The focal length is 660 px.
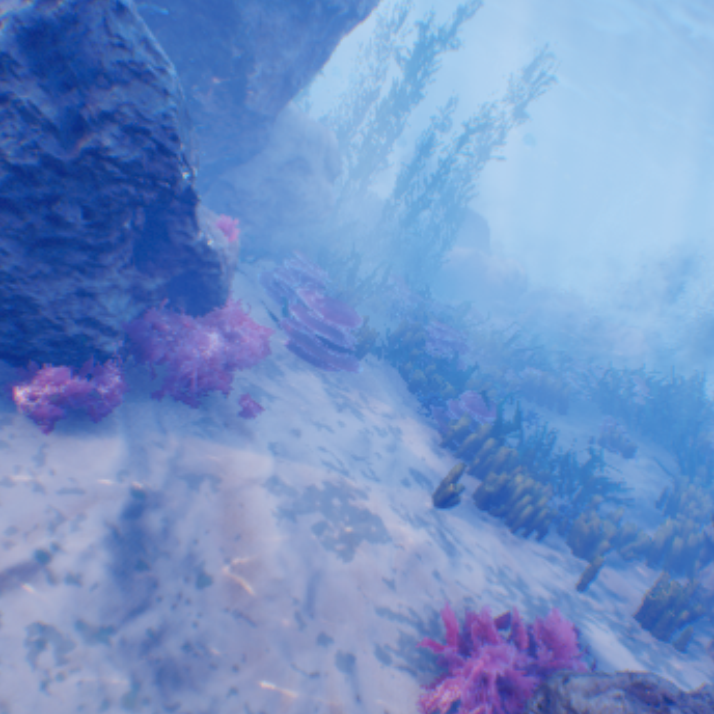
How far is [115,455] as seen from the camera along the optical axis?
266 inches

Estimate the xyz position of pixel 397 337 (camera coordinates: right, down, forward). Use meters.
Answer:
(0.84, -0.37, 13.30)

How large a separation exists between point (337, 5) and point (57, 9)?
5.61 metres

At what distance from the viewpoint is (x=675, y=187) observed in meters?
62.9

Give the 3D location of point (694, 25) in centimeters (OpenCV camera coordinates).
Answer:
(1306, -1271, 2557)

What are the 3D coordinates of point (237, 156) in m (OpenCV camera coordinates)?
(-2.10, -3.55, 12.15)

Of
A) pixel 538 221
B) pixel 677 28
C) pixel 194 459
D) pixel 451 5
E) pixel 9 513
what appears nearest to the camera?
pixel 9 513

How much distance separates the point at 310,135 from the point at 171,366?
24.9 feet

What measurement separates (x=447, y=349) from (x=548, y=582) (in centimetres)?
608

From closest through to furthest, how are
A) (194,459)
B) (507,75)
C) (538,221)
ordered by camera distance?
1. (194,459)
2. (507,75)
3. (538,221)

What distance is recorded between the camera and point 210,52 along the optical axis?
9.68 meters

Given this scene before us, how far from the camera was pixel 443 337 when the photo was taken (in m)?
13.5

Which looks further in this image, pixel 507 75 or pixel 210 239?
pixel 507 75

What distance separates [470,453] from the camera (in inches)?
420

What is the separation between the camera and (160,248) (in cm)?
786

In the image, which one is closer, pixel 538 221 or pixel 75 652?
pixel 75 652

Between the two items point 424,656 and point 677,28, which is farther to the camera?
point 677,28

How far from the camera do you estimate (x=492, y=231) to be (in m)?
42.0

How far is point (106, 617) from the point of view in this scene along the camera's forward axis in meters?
5.37

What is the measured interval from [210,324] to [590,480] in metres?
6.79

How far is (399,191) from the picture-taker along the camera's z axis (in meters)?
19.2

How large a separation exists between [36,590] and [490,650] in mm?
3987

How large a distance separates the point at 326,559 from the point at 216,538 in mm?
1137
